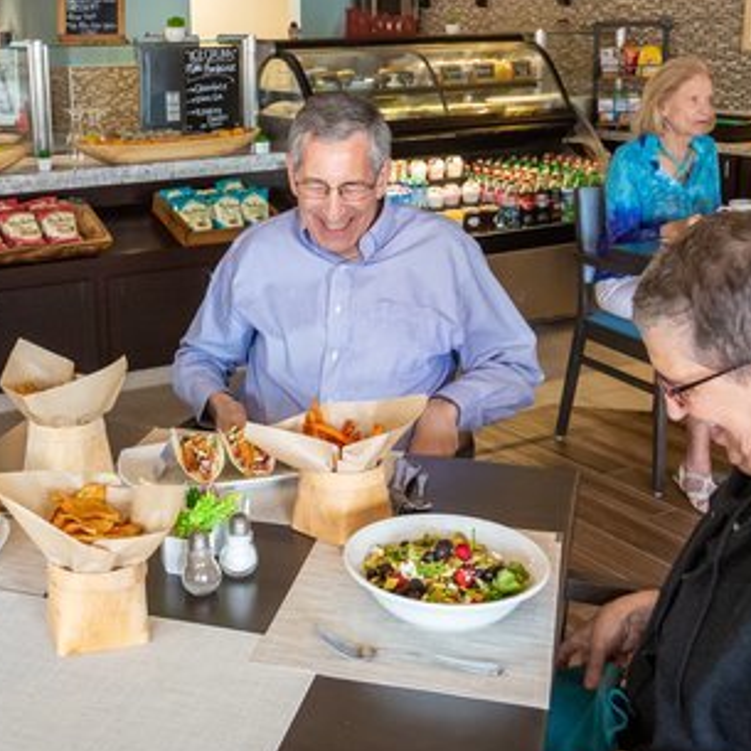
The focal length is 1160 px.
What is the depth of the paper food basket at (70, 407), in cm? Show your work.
Edge pixels: (27, 339), (27, 471)
Actual size ≈ 21.5 cm
Apparent size = 471 − 339 = 132 px
Distance = focal length × actual size ÷ apparent size = 1160 × 21.5 ÷ 132 = 188.9 cm
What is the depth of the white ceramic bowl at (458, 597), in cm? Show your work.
Edge pixels: (343, 564), (550, 580)
Actual size ≈ 29.1 cm
Apparent size = √((550 − 343)² + (580 − 564)²) = 208 px
Distance = focal length × actual size ÷ apparent size = 1160 × 29.1 ÷ 208 = 162.3 cm
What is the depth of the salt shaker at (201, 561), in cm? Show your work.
Edge pixels: (208, 532), (197, 598)
Actual size ≈ 9.1 cm
Apparent size = √((208 − 197)² + (598 − 532)²) = 67 px
Distance = focal length × actual size ÷ apparent size = 1160 × 9.1 ÷ 67 = 157.6 cm
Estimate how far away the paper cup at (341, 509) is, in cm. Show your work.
Edge pixels: (292, 509), (392, 509)
Actual size ≈ 15.1 cm
Apparent size = 392 − 292 = 100 px
Distance = focal length × actual size ÷ apparent size = 1160 × 15.1 ÷ 100 = 175.2 cm
